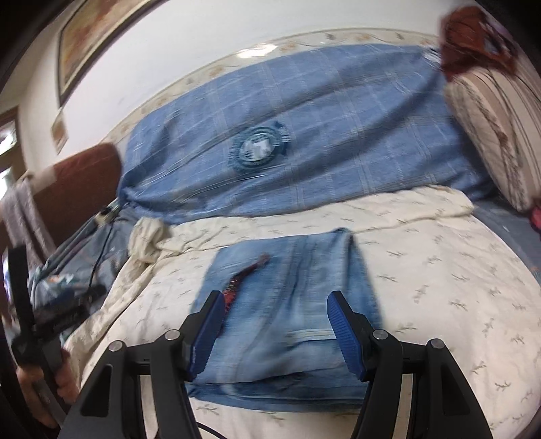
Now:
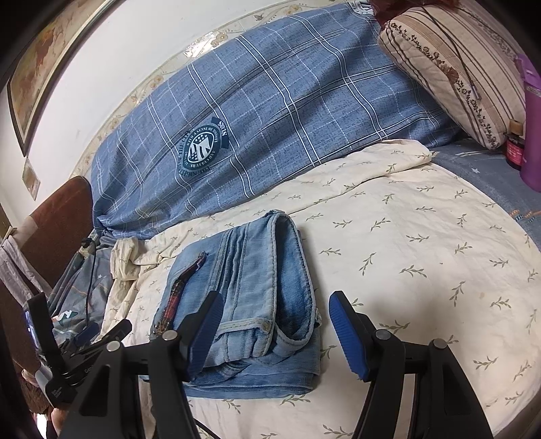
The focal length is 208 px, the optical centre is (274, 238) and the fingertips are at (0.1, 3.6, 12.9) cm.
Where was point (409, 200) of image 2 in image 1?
[454, 244]
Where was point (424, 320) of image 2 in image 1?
[465, 346]
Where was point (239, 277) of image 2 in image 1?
[306, 286]
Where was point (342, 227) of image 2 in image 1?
[397, 257]
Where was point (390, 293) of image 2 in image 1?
[440, 321]
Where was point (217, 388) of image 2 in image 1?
[262, 399]
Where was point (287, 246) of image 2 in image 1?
[351, 264]
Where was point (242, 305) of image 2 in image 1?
[315, 315]
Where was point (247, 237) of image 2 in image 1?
[318, 248]
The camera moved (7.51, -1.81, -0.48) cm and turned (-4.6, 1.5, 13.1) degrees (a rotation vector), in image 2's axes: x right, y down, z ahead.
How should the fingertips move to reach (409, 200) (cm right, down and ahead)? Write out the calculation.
In image 1: (454, 244)
Lens distortion: too large to triangulate
Estimated depth ≈ 23.0 cm
Right of the camera ≈ 17.8 cm
Down from the camera ≈ -5.1 cm
From the fingertips = (right, down, depth) - fingertips = (17.8, -5.1, 23.0) - (0.1, 3.6, 12.9) = (17.7, -8.7, 10.1) cm
If I closed now, would that point be between the fingertips? no
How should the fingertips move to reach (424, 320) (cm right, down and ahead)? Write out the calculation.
In image 1: (465, 346)
Lens distortion: too large to triangulate
Estimated depth ≈ 13.2 cm
Right of the camera ≈ 12.8 cm
Down from the camera ≈ 7.0 cm
From the fingertips = (right, down, depth) - fingertips = (12.8, 7.0, 13.2) - (0.1, 3.6, 12.9) = (12.7, 3.4, 0.3) cm
If I closed now, would that point be between the fingertips? no
